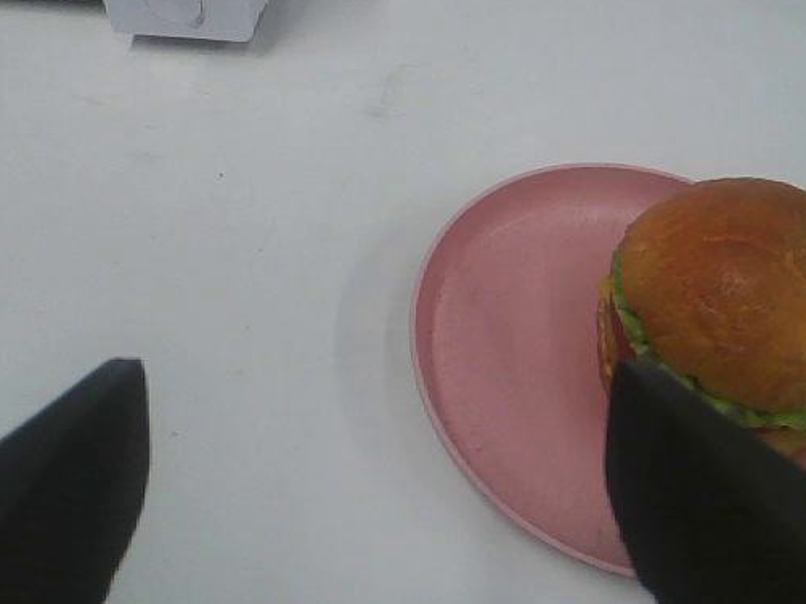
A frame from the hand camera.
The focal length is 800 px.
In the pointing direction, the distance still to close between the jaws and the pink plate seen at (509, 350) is 23.5 centimetres.
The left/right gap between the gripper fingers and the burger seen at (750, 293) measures 13.3 centimetres to the right.
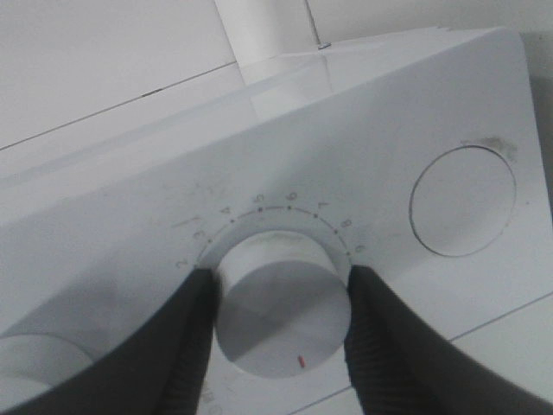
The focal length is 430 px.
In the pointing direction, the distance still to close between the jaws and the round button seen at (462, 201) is 2.1 centimetres.
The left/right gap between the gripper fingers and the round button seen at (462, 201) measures 5.7 centimetres to the right.
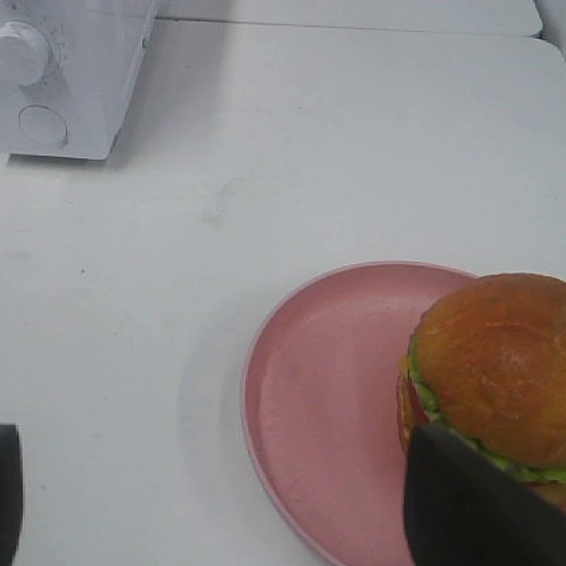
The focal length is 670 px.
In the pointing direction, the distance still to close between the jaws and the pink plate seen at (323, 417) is 23.5 centimetres.
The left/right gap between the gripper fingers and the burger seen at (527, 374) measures 13.4 centimetres to the right.
